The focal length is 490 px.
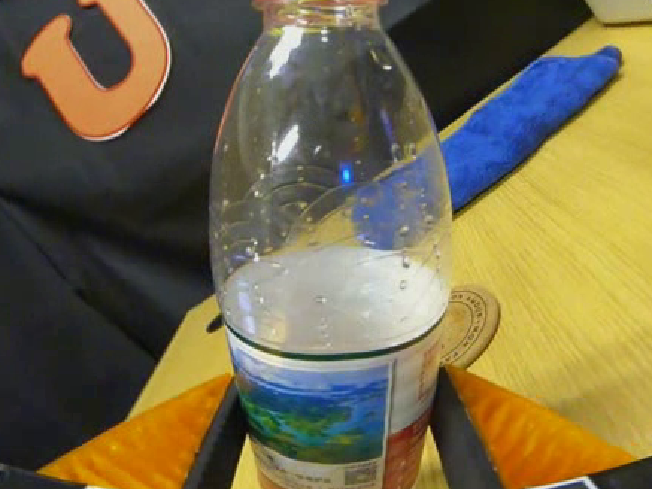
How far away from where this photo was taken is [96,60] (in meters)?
0.615

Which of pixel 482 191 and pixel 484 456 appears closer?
pixel 484 456

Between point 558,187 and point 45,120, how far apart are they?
29.74 inches

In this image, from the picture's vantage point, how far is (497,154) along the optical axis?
39.9cm

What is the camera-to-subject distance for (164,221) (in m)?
0.721

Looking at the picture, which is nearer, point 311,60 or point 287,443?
point 311,60

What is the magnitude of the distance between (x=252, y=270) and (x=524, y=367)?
176 mm

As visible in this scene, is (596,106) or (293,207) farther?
(596,106)

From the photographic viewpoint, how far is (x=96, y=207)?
0.708 m

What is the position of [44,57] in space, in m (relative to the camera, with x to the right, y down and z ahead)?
(-0.465, -0.325, 0.619)

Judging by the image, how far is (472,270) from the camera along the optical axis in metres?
0.322

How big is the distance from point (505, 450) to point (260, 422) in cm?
6.5

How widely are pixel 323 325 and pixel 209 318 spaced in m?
0.584

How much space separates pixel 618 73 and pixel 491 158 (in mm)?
180

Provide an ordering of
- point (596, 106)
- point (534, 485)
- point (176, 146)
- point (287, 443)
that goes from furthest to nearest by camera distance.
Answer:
1. point (176, 146)
2. point (596, 106)
3. point (287, 443)
4. point (534, 485)

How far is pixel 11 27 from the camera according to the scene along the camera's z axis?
2.015 ft

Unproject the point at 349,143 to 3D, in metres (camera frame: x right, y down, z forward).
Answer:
(0.005, -0.023, 0.095)

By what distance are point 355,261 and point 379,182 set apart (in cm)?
2.0

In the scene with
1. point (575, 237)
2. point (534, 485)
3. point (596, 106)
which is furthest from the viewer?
point (596, 106)

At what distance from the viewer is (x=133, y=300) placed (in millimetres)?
793

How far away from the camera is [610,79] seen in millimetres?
383

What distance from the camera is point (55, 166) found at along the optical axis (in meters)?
0.691

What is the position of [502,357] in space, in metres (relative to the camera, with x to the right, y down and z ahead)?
(0.093, 0.071, 0.238)
